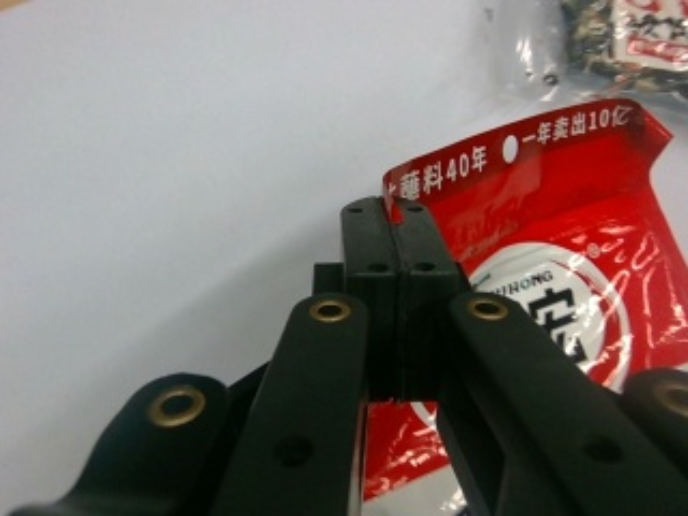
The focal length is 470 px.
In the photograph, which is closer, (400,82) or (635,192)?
(635,192)

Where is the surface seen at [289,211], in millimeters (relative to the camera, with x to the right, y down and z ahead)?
(-23, -20, 200)

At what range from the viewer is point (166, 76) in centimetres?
22.4

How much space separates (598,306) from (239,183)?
149mm

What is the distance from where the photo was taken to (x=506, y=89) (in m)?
0.23

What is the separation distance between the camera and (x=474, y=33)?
9.98 inches

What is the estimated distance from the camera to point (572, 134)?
0.522 ft

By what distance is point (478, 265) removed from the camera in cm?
16.0

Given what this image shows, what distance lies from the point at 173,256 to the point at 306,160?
0.236 ft

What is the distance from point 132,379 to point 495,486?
0.458ft

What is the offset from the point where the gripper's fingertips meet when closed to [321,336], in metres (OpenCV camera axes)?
(-0.010, 0.017, -0.035)

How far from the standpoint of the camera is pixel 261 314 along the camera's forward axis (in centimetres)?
18.0

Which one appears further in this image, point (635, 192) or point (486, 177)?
point (635, 192)

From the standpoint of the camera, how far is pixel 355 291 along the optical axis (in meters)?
0.09

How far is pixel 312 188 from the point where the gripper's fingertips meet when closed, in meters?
0.10

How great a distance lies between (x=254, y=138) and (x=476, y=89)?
0.12 meters

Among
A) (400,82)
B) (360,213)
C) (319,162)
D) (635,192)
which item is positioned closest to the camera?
(360,213)

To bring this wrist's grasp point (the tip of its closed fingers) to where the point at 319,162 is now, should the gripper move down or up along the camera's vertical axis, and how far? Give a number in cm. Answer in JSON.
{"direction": "up", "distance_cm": 3.9}

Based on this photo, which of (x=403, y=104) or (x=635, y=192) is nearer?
(x=635, y=192)

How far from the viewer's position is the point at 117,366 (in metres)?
0.17

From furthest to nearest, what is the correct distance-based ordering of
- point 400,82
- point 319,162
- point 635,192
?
point 400,82 > point 319,162 > point 635,192

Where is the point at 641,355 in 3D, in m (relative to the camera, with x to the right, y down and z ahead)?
(0.104, 0.034, 0.160)

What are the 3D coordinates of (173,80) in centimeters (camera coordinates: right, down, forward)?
(-8.2, -8.5, 22.4)

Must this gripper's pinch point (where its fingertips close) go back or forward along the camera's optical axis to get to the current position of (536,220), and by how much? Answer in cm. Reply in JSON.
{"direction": "forward", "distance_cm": 5.8}

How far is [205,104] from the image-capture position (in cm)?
21.9

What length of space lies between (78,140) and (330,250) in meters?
0.12

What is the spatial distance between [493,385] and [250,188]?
0.16 m
